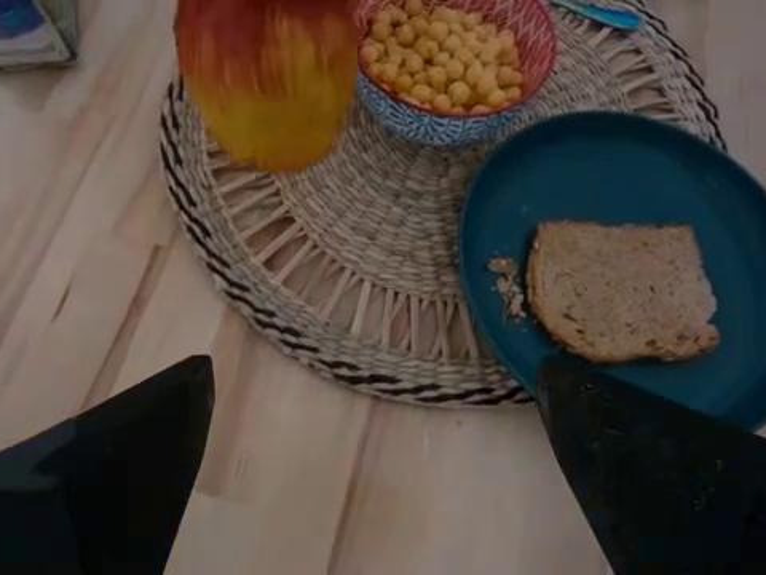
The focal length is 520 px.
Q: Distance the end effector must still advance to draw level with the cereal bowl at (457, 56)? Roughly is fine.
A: Approx. 23 centimeters
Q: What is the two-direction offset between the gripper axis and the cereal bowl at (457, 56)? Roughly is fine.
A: 6 centimeters right, 8 centimeters up
